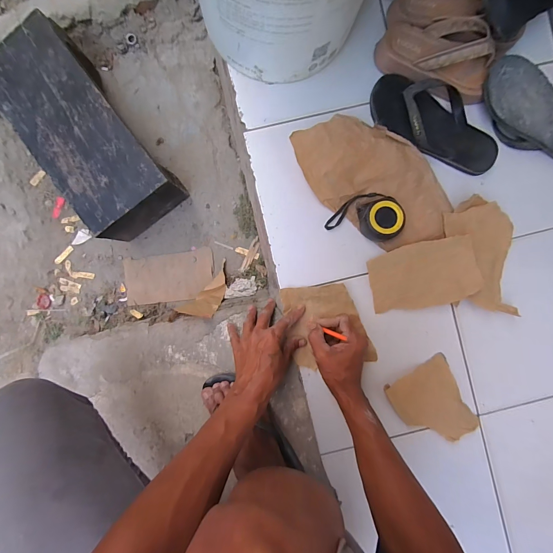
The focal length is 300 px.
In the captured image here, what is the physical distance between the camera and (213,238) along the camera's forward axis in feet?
2.408

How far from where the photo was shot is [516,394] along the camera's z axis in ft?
1.894

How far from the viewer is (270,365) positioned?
18.09 inches

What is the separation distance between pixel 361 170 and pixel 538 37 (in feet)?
1.384

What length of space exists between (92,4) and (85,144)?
33.8cm

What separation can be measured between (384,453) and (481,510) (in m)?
0.329

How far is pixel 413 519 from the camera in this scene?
0.366 meters

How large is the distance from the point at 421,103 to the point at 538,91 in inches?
7.18

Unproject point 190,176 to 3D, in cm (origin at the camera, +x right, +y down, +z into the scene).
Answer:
(-21.4, -24.6, 73.4)

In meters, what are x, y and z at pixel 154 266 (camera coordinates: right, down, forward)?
(-0.305, -0.025, 0.734)

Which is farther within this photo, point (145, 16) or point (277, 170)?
point (145, 16)

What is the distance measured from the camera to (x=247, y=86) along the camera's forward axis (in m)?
0.541

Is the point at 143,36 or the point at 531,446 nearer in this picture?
the point at 531,446

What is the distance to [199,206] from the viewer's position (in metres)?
0.734

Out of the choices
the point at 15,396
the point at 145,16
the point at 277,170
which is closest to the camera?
the point at 15,396

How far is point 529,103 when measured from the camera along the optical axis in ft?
1.730

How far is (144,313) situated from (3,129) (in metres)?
0.557

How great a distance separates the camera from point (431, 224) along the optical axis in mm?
546

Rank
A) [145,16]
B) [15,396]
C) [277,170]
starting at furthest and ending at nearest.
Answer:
[145,16] > [277,170] > [15,396]

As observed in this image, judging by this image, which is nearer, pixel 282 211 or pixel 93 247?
pixel 282 211

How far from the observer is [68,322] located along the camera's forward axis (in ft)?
2.423

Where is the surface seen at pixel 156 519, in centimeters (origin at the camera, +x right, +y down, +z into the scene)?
(-11.8, 23.9, 28.4)

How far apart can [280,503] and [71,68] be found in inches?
30.78
